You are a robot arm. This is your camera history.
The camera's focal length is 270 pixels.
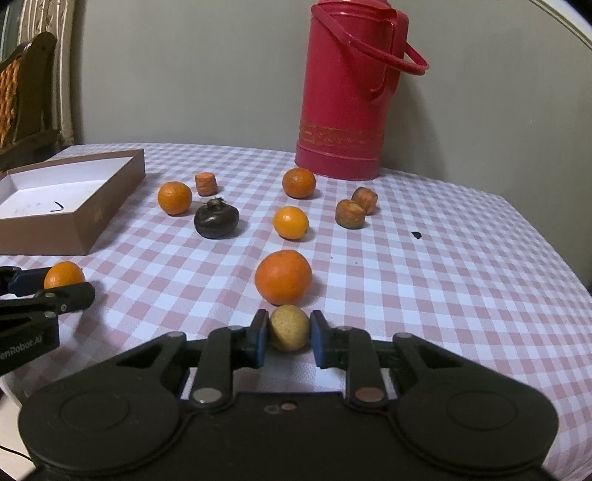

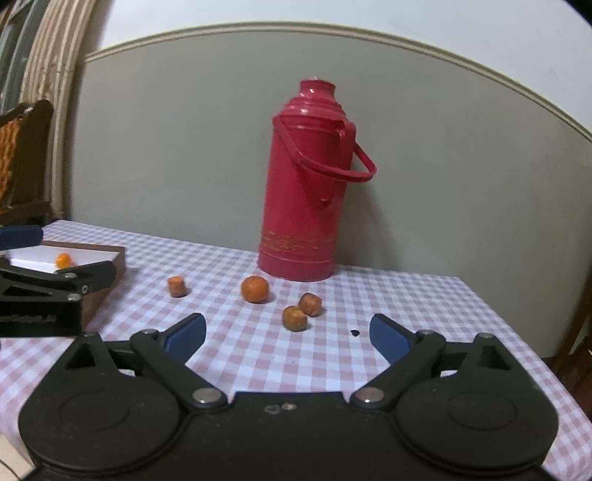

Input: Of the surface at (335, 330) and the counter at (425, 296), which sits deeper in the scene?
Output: the counter at (425, 296)
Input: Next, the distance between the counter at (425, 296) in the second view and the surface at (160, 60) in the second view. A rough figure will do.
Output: approx 863 mm
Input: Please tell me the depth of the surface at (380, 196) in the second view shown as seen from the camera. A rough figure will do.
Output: Maybe 591 mm.
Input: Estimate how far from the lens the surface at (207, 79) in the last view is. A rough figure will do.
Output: It's roughly 562 mm from the lens.
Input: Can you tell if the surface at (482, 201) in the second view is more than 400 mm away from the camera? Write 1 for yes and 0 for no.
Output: 1
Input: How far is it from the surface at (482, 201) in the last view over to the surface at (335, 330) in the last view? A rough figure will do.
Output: Roughly 518 mm.
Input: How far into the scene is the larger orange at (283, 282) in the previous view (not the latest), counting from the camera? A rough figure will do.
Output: Somewhere near 177 mm.
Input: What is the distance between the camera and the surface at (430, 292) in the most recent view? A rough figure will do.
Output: Around 506 mm.
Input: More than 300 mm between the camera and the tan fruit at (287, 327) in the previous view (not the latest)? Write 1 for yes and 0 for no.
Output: 0
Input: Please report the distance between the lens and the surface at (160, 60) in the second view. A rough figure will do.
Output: 554 mm, roughly.
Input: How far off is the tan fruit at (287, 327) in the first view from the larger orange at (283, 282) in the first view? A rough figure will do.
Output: About 50 mm apart.
